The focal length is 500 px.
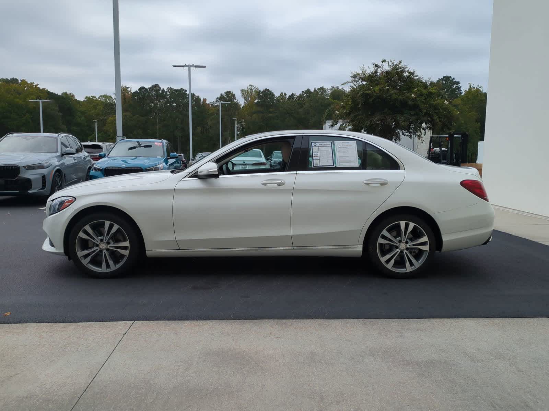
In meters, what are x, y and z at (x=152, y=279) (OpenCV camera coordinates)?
(-1.32, 0.80, 5.38)

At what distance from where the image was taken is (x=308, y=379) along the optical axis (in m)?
3.06

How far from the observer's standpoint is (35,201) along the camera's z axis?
13.1m

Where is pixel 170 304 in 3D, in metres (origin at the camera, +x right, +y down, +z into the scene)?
(-0.95, 0.90, 4.52)

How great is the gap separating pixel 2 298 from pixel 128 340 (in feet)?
5.87

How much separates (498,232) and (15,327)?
7556mm

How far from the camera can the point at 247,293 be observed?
4871 millimetres

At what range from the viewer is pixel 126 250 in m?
5.25

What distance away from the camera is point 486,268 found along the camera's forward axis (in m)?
5.96

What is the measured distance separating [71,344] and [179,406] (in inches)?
50.1

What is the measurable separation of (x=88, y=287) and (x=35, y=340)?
4.67ft

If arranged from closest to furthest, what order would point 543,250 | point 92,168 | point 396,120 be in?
1. point 543,250
2. point 92,168
3. point 396,120

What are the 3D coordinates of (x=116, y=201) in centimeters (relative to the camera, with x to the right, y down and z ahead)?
(-164, -4, 516)

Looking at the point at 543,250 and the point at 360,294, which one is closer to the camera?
the point at 360,294

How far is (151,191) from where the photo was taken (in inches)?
205

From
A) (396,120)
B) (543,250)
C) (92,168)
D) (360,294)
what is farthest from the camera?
(396,120)

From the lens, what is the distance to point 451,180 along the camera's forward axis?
5.31 meters

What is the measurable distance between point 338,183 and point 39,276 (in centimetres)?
342

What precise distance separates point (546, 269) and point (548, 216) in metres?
5.12

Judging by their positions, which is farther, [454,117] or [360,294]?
[454,117]

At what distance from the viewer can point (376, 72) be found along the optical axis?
2873 cm

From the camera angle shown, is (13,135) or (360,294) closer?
(360,294)

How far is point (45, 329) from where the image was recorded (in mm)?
3881
